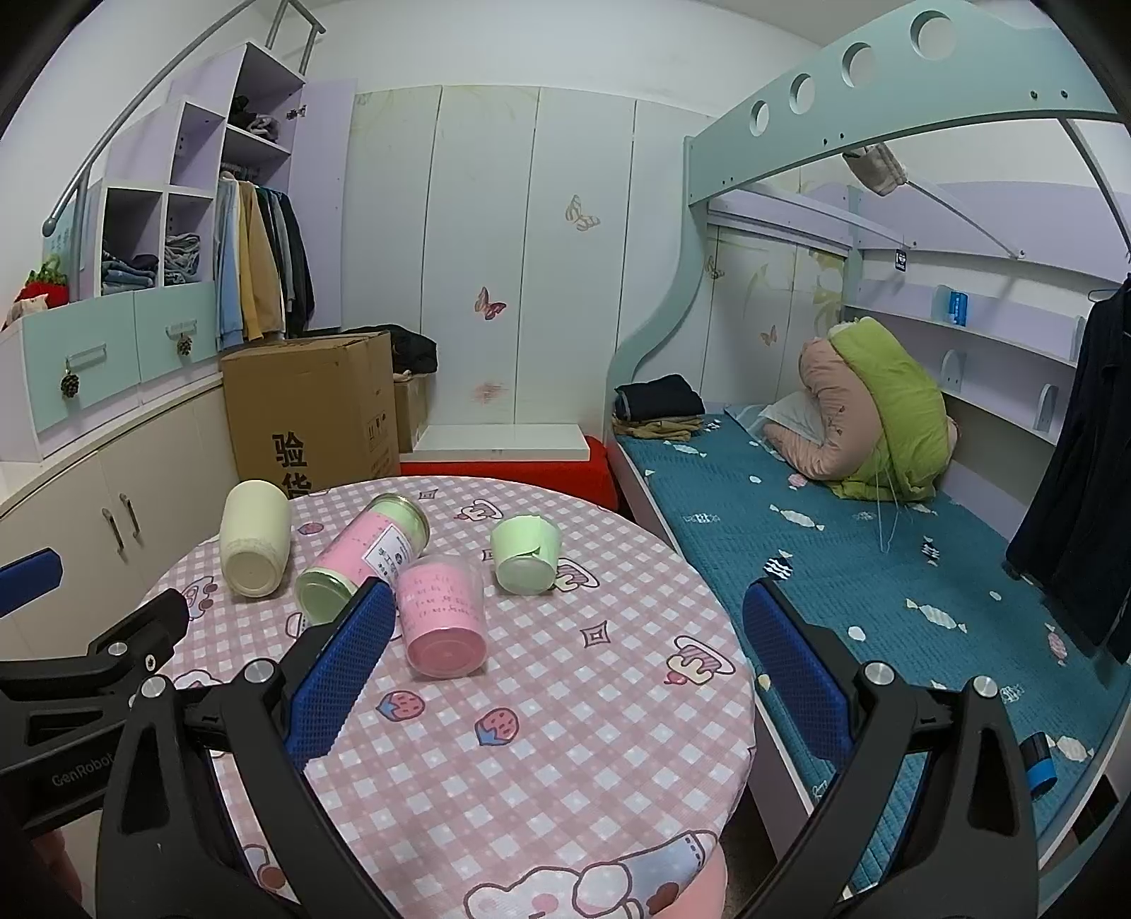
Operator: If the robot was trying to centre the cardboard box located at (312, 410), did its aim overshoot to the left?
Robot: No
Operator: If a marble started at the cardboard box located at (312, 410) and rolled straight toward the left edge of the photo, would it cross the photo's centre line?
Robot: No
